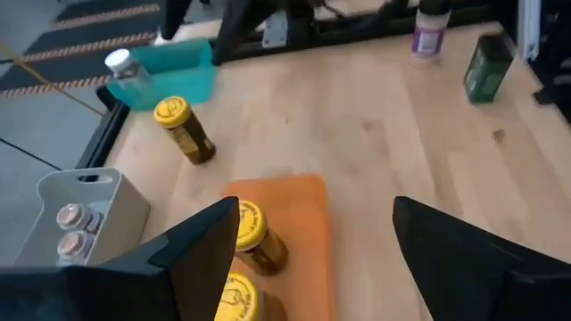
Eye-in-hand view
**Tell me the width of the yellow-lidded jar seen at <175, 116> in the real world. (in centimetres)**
4.3 centimetres

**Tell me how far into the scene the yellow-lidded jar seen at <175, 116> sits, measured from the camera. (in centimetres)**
38.7 centimetres

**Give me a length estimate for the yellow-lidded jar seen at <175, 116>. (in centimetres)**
11.3 centimetres

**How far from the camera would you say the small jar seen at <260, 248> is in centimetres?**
28.1 centimetres

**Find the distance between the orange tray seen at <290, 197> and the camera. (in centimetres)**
37.1 centimetres

